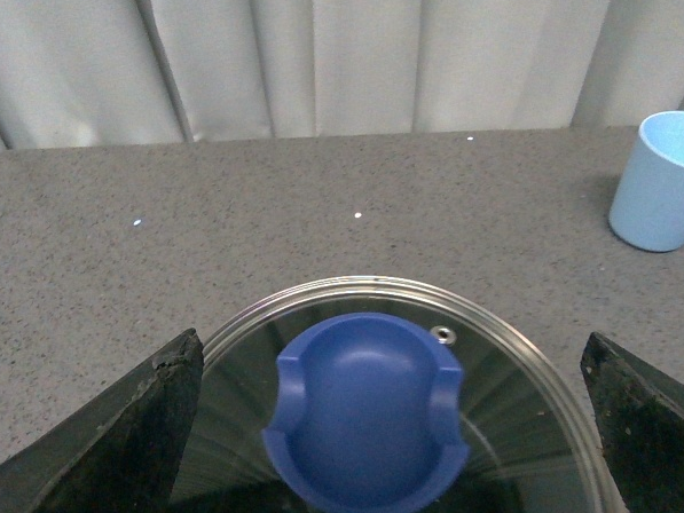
(1) please estimate depth for the spot at (x=498, y=7)
Measure in cm.
Solution: 37.9
(2) Is the separation between the spot at (x=447, y=208) and the camera under 20 centimeters?
Solution: no
(3) If I'm looking through this camera, how far away is the spot at (x=289, y=228)? Measure in cm.
Solution: 37.3
(4) What distance separates the spot at (x=48, y=230) from the spot at (x=280, y=184)? Measure in cm.
Solution: 19.5
(5) Is the distance from the camera to the spot at (x=290, y=427) smaller than the distance from the camera to the spot at (x=48, y=230)?
Solution: yes
(6) How far off is the spot at (x=280, y=184) from whoever took this picture? Measure in cm.
Solution: 41.2
